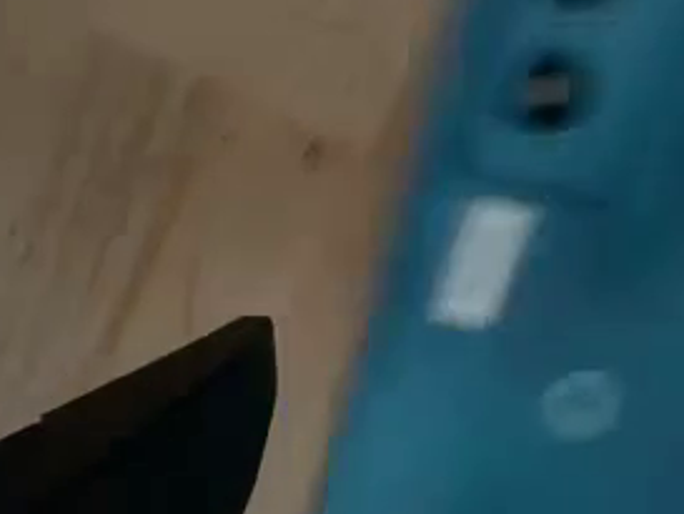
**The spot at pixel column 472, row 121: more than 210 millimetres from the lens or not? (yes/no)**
No.

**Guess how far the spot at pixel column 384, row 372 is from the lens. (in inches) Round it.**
5 inches.

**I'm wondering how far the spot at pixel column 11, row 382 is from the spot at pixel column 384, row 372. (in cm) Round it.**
5 centimetres.

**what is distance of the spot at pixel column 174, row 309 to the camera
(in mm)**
129 millimetres.

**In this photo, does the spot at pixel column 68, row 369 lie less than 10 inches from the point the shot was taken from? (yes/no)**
Yes.

